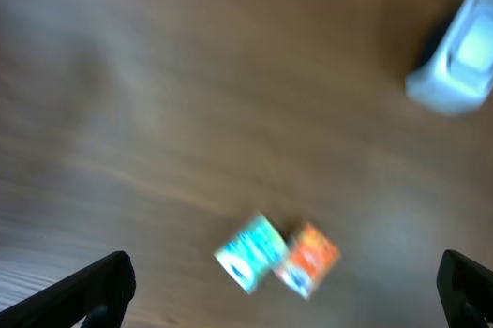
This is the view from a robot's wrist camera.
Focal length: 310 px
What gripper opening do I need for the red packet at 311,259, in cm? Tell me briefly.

Roughly 7.4 cm.

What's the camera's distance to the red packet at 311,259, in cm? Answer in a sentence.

It's roughly 37.3 cm from the lens.

